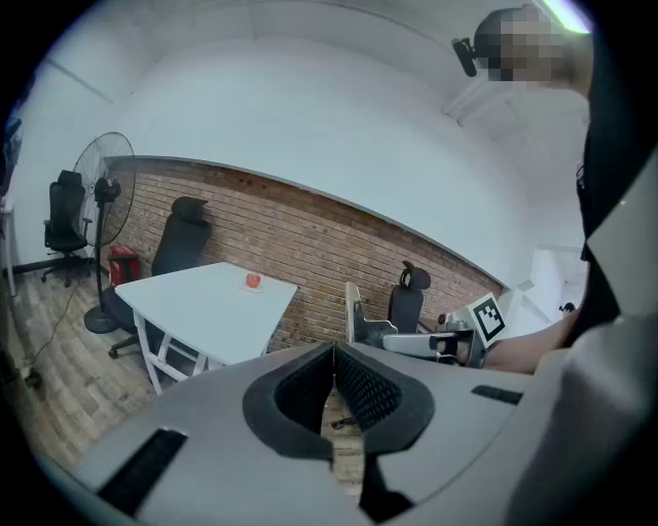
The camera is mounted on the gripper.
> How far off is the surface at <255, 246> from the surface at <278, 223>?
23.8 centimetres
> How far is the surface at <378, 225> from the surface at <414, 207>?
30.9 centimetres
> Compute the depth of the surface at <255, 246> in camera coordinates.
107.8 centimetres
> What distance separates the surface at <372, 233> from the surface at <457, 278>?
104.5 centimetres
